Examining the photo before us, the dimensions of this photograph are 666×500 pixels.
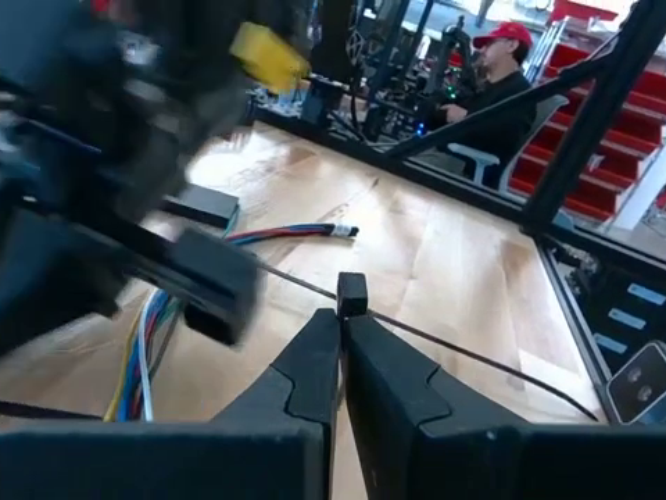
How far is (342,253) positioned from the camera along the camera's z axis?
1.238 feet

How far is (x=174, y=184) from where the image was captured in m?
0.200

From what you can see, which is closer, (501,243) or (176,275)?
(176,275)

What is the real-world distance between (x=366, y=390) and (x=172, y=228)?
0.267 m

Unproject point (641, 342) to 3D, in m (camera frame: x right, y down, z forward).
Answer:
(0.436, 0.131, 0.672)

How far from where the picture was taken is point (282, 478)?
35 millimetres

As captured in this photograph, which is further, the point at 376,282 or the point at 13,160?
the point at 376,282

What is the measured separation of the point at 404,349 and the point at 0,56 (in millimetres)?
140

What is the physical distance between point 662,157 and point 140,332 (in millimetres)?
5154

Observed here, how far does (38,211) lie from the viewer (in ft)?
0.494

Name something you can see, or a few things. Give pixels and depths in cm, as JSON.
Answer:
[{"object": "ziptie", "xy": [458, 349], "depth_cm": 30.3}]

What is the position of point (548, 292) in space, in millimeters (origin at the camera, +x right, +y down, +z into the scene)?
(213, 42, 465)

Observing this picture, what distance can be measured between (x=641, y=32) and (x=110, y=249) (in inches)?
25.83

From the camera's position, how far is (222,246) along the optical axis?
15.6 cm

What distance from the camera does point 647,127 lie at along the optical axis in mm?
4270

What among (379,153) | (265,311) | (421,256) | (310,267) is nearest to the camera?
(265,311)

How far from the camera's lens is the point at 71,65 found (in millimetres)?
129

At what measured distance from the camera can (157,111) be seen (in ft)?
0.536
